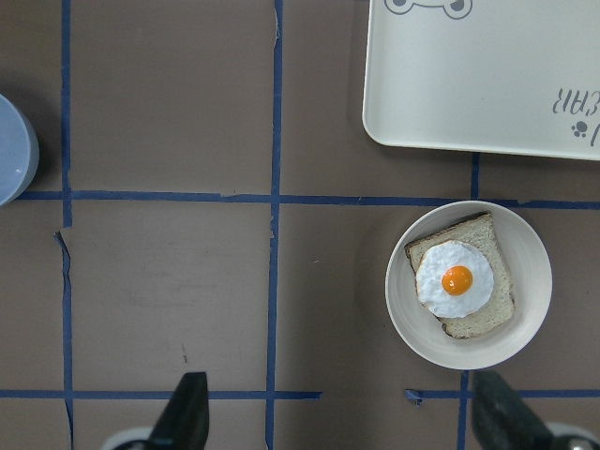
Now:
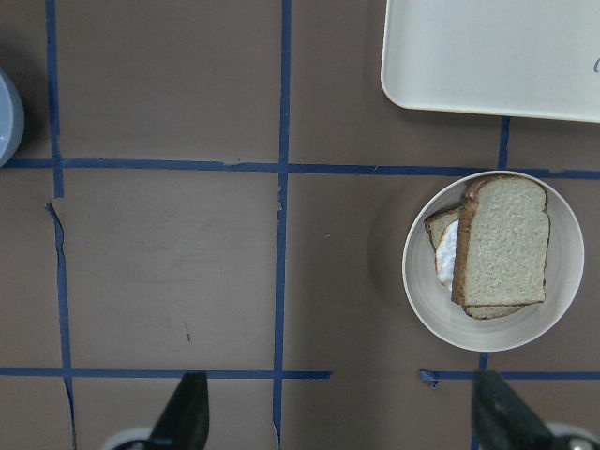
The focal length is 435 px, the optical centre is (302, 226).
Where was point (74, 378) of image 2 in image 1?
[75, 400]
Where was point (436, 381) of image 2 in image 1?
[420, 399]
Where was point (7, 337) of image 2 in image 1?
[12, 360]
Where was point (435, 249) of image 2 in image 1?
[415, 273]
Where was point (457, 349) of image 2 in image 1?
[439, 367]
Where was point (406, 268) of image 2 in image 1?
[389, 291]
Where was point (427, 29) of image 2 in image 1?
[402, 76]
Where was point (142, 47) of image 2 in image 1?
[148, 91]
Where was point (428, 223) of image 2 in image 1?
[408, 249]
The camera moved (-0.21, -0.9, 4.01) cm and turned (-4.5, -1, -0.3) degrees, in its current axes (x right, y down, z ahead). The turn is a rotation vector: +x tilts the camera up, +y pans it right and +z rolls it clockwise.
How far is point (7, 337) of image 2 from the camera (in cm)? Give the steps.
Same point in image 1: (12, 360)
Lens distortion: small
With the camera's turn undone = (12, 360) rotated by (4.5, 1, 0.3) degrees = (28, 321)
Parallax in x = 28 - 7 = 21 px
Pixels from centre = 28 - 302 = -274 px
Depth = (focal length × move right - pixels from centre × move ahead) / parallax = (435 × (-0.21) - (-274) × 4.01) / 21 = (-91.35 - (-1098.74)) / 21 = 1007.39 / 21 = 48.0 cm
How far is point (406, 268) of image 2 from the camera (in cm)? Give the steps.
Same point in image 1: (389, 291)
Lens distortion: small
With the camera's turn undone = (389, 291) rotated by (4.5, 1, 0.3) degrees = (396, 257)
Parallax in y = 257 - 268 = -11 px
Pixels from centre = 257 - 226 = 31 px
Depth = (focal length × move down - pixels from centre × move ahead) / parallax = (435 × (-0.9) - 31 × 4.01) / (-11) = (-391.5 - 124.31) / (-11) = -515.81 / (-11) = 46.9 cm
